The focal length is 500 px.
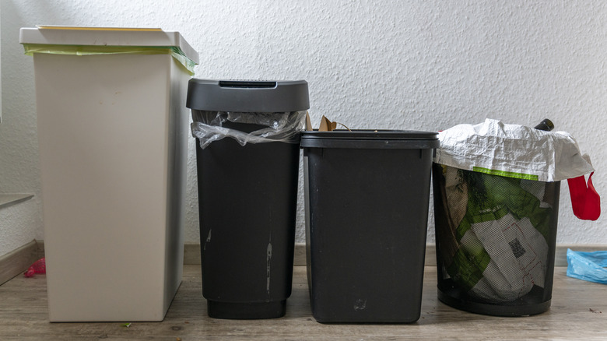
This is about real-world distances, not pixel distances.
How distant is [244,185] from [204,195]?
5.4 inches

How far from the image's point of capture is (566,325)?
1.54m

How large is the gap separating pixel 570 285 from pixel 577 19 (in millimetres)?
1137

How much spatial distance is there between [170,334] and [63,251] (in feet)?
1.34

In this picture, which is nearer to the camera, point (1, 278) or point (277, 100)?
point (277, 100)

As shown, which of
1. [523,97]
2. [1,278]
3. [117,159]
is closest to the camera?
[117,159]

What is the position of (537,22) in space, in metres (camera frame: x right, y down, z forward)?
(1.01, -0.64, 2.15)

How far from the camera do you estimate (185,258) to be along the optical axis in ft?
7.19

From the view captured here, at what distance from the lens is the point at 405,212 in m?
1.50

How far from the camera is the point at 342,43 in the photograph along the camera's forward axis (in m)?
2.12

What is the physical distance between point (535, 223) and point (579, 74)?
96 centimetres

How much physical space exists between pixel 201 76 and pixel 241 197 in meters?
0.81

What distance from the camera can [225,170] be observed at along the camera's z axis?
152 cm

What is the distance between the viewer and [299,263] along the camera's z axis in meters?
2.22

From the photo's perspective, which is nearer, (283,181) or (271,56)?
(283,181)

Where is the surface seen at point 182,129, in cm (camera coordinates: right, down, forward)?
(-43, -14, 175)

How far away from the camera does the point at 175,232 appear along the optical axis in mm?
1718

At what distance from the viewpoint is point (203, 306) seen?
1688 millimetres

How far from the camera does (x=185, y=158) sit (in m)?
1.87

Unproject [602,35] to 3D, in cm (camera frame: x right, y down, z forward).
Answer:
(131, -59, 217)

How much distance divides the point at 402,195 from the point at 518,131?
44cm

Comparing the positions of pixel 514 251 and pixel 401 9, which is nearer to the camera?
pixel 514 251

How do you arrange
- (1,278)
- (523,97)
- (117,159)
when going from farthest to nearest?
1. (523,97)
2. (1,278)
3. (117,159)
